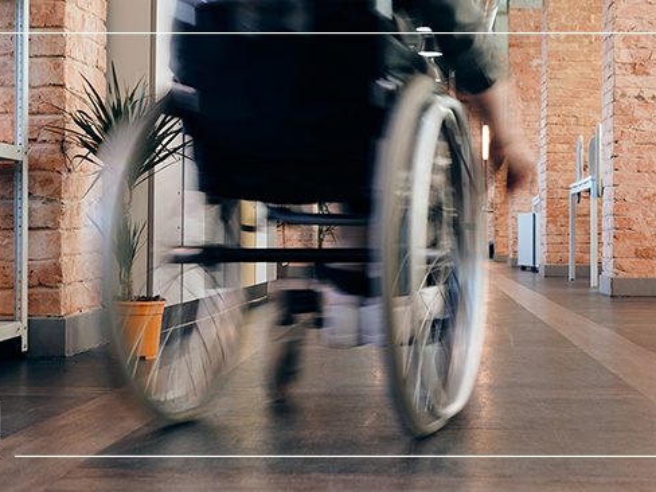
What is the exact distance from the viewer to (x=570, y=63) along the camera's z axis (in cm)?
753

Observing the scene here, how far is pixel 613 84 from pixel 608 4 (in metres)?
0.62

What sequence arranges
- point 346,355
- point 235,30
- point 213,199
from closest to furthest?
point 235,30, point 213,199, point 346,355

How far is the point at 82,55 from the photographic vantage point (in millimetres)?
2660

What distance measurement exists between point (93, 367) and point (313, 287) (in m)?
0.90

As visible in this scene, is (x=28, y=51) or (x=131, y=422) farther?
(x=28, y=51)

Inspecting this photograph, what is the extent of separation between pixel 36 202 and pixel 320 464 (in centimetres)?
161

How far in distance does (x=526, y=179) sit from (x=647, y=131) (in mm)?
4061

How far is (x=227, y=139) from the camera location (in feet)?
4.98

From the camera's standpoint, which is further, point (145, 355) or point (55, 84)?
point (55, 84)

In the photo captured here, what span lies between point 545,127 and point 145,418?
7108 mm

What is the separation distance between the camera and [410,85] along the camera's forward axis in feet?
4.40

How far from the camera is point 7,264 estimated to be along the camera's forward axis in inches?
97.0

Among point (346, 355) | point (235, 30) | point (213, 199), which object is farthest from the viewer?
point (346, 355)

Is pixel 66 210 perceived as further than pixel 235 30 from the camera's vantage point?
Yes

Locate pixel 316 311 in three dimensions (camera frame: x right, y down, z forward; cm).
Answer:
(-2, 13, 160)

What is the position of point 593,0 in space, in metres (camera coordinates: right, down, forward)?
(2.44, -2.26, 7.42)

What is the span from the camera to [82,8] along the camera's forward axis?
8.73 feet

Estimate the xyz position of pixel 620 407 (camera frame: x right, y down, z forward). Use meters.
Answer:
(0.59, 0.33, 1.63)

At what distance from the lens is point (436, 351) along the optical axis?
152 centimetres

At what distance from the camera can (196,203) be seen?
1.77 m

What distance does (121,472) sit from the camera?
122 cm

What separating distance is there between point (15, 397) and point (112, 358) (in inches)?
19.7
